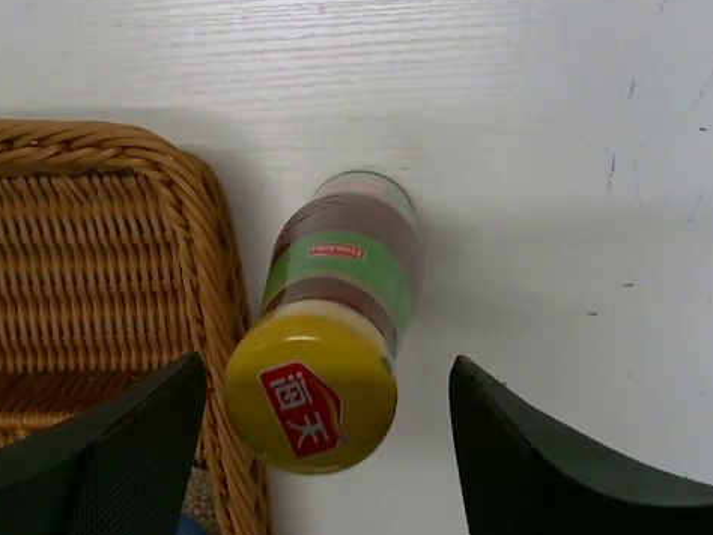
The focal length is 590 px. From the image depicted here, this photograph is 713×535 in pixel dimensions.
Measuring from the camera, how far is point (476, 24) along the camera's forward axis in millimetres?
264

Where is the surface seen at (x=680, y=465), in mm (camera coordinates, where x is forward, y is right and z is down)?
(311, 175, 107)

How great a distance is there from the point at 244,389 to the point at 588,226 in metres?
0.223

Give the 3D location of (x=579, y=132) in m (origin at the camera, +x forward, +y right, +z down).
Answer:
(0.273, 0.102, -0.061)

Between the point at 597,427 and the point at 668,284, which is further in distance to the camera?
the point at 597,427

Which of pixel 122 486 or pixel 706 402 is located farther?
pixel 706 402

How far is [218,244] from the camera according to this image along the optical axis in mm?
244

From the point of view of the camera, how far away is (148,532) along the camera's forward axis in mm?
106

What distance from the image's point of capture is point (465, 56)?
0.877 ft

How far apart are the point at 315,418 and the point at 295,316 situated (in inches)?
0.76

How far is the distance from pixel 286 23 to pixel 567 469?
0.242 meters

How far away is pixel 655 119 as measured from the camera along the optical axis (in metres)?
0.269

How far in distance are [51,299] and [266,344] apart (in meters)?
0.241

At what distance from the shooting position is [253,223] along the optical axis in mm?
292

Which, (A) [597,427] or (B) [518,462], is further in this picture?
(A) [597,427]

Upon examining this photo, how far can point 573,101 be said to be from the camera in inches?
10.61

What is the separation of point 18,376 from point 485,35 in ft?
0.942

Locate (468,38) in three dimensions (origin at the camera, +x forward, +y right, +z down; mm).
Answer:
(266, 49, -101)

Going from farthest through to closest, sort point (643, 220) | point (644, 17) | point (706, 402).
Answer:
point (706, 402), point (643, 220), point (644, 17)

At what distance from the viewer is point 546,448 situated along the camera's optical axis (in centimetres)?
8.6

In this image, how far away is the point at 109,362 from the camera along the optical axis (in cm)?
31.0

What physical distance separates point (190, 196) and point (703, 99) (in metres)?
0.227

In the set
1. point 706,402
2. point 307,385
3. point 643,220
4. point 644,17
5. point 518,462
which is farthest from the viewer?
point 706,402
